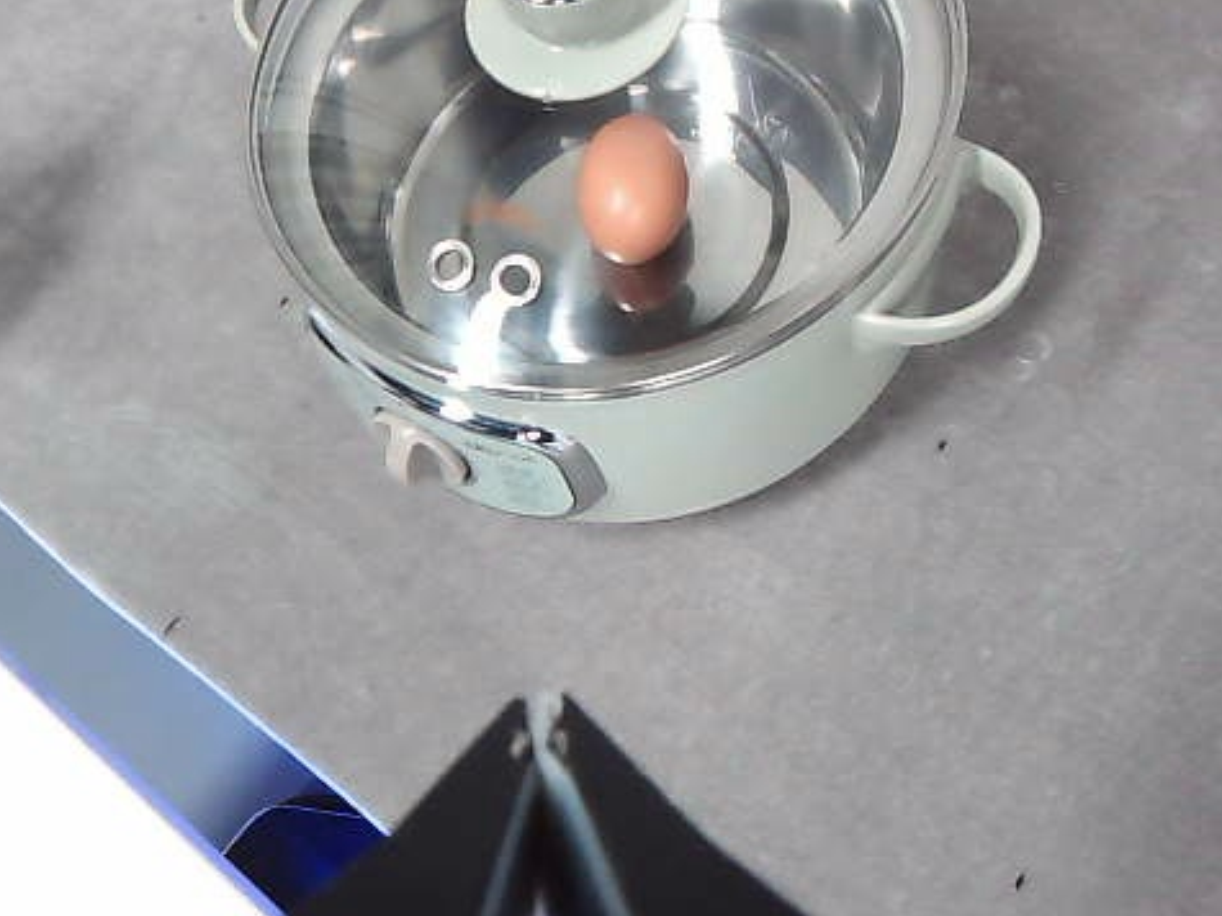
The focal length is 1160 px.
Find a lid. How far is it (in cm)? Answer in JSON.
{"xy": [448, 122], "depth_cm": 49.9}
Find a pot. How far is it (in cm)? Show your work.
Location: (729, 441)
Opposite edges: (258, 207), (1040, 207)
Apparent span = 1040 − 258 = 782 px
Actual span ≈ 25.5 cm
Distance = focal length × actual span ÷ apparent span = 1160 × 25.5 ÷ 782 = 37.8 cm
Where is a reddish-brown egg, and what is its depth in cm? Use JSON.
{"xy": [631, 183], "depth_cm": 37.9}
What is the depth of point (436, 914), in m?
0.08
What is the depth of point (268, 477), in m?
0.52
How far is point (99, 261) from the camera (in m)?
0.57
